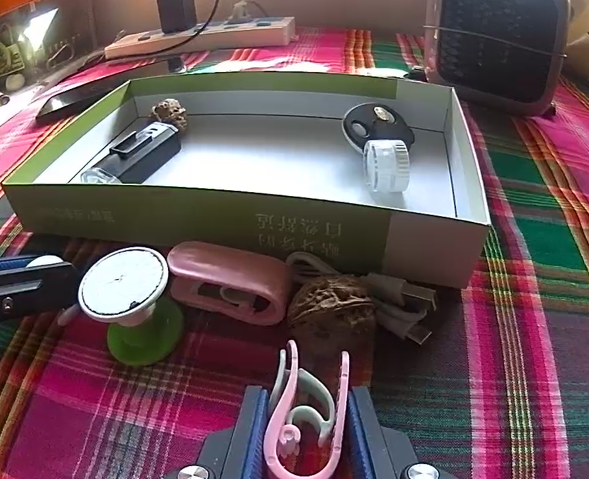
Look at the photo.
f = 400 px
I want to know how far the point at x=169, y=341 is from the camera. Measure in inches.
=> approximately 5.6 in
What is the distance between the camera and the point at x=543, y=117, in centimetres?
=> approximately 30.4 cm
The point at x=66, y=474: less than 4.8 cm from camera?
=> no
